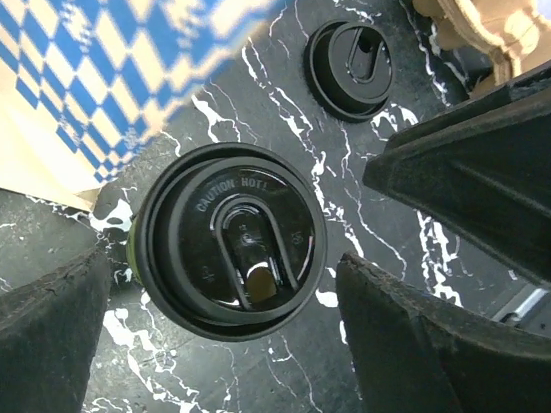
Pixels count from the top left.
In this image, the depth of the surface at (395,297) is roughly 0.10m.
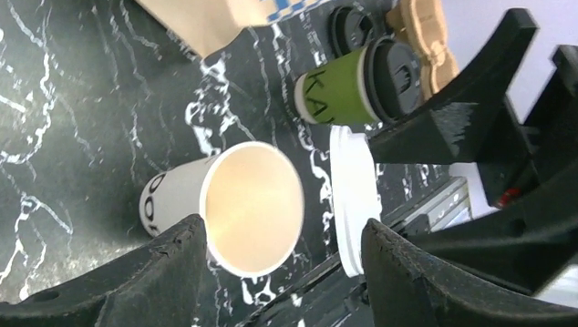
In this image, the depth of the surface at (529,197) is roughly 0.16m.
